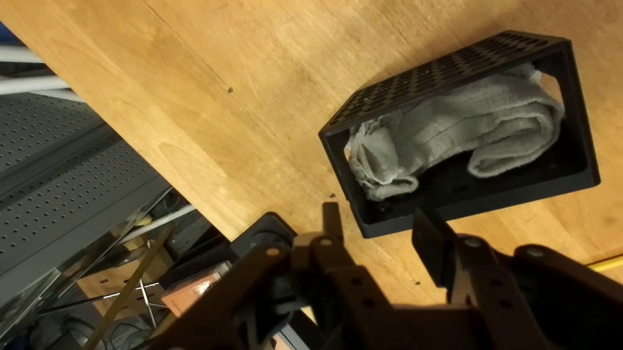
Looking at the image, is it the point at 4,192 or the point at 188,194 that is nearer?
the point at 188,194

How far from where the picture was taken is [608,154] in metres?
0.30

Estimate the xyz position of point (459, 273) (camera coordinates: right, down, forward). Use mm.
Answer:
(46, 30, 112)

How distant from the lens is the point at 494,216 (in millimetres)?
349

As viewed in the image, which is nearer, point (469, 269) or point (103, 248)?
point (469, 269)

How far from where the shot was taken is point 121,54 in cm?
38.6

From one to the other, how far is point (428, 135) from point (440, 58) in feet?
0.32

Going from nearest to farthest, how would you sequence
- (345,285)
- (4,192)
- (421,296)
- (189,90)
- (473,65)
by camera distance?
1. (345,285)
2. (473,65)
3. (189,90)
4. (421,296)
5. (4,192)

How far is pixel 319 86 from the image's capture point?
343 mm

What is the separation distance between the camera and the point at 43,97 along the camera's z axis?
39.63 inches

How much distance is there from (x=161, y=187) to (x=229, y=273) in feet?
3.98

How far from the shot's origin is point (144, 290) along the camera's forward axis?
1.49 m

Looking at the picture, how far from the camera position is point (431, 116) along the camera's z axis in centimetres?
23.4

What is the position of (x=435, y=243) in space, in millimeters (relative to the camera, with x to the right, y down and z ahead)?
(48, 26, 140)

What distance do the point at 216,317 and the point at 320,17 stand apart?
0.955ft

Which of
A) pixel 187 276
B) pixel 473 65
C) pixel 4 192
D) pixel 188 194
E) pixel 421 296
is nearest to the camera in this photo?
pixel 473 65

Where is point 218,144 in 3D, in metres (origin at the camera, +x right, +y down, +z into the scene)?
(-0.105, -0.037, 0.399)

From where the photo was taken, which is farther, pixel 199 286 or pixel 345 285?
pixel 199 286

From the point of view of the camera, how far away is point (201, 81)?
14.73 inches

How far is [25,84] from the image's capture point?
835 millimetres

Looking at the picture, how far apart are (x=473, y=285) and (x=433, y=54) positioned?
0.26 metres

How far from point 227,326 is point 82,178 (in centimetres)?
111.7

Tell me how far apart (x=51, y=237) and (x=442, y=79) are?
1.00 metres
